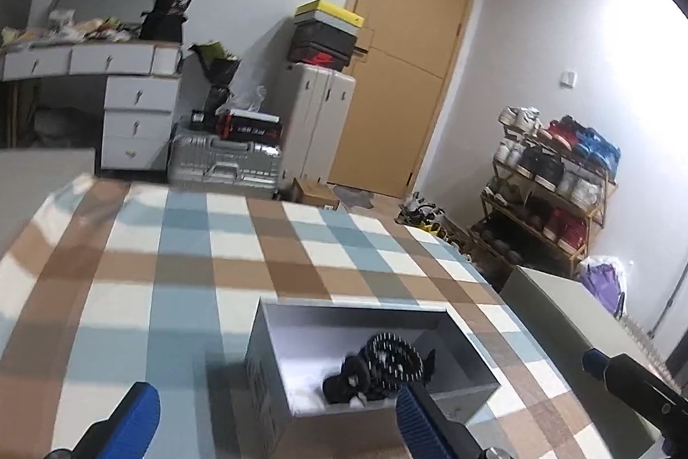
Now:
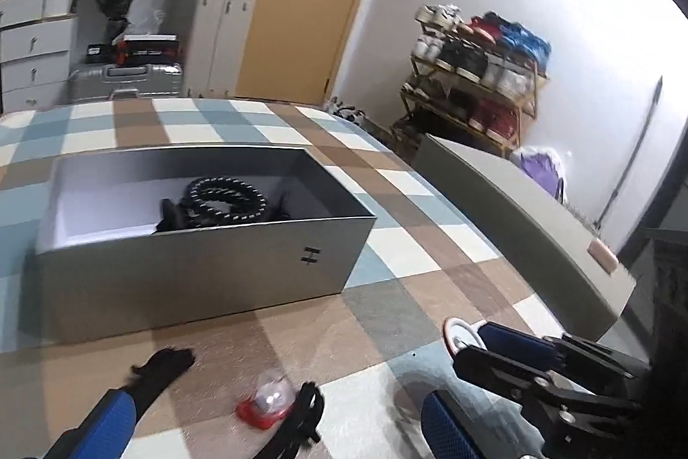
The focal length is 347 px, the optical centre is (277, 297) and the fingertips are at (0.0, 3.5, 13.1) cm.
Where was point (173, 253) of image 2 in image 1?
[379, 419]
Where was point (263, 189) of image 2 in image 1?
[416, 346]
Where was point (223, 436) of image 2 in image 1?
out of view
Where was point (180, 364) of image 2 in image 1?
out of view
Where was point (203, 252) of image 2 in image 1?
[398, 415]
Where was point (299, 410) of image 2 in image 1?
out of view
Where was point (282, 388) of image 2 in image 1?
out of view
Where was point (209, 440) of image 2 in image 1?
out of view
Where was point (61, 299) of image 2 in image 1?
[287, 440]
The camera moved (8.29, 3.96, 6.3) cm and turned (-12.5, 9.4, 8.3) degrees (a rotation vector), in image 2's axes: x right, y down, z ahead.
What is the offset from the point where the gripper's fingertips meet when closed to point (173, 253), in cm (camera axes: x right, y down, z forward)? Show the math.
Match in image 1: (379, 419)
Lens distortion: too large to triangulate
Depth by eye ≈ 15.1 cm
Right of the camera ≈ -4.7 cm
Down from the camera ≈ -2.0 cm
Offset = (right, down, depth) - fingertips = (-4.7, -2.0, 15.1) - (0.0, 3.5, 13.1) = (-4.7, -5.5, 2.0) cm
Between the fingers? no
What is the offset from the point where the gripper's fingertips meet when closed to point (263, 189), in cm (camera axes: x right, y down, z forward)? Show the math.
Match in image 1: (416, 346)
Lens distortion: too large to triangulate
Depth by eye ≈ 26.2 cm
Right of the camera ≈ -1.1 cm
Down from the camera ≈ -8.4 cm
Offset = (right, down, depth) - fingertips = (-1.1, -8.4, 26.2) - (0.0, 3.5, 13.1) = (-1.1, -11.9, 13.1) cm
Between the fingers? no
